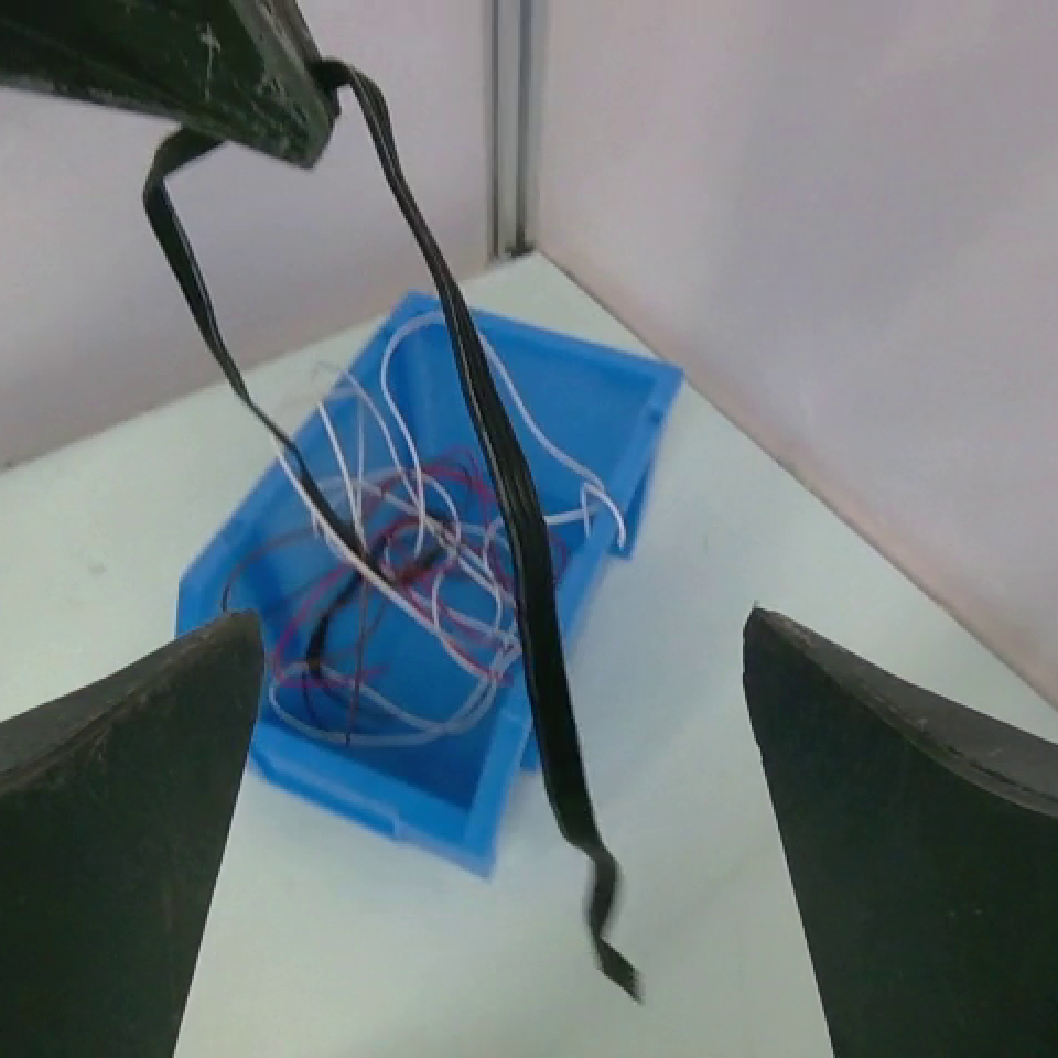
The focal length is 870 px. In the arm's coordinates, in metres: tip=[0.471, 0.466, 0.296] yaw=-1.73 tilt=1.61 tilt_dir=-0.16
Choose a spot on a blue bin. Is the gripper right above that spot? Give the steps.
Blue bin: at (355, 783)
Going straight down, the gripper lands at: (498, 1010)
Gap right in the image ≈ -0.058 m
Gap up in the image ≈ 0.072 m
Image right, in the arm's axes = (cos(yaw), sin(yaw)) = (cos(-1.73), sin(-1.73)) = (-0.159, -0.987)
Image up, in the arm's axes = (-sin(yaw), cos(yaw)) = (0.987, -0.159)
Move = gap right * image right + gap up * image up = -0.058 * (-0.159, -0.987) + 0.072 * (0.987, -0.159) = (0.080, 0.046) m
Target = tip + move = (0.471, 0.466) + (0.080, 0.046) = (0.551, 0.512) m
Distance to move = sqrt(0.080^2 + 0.046^2) = 0.092 m
Lined up (within 0.02 m)? 0.092 >= 0.02, so no
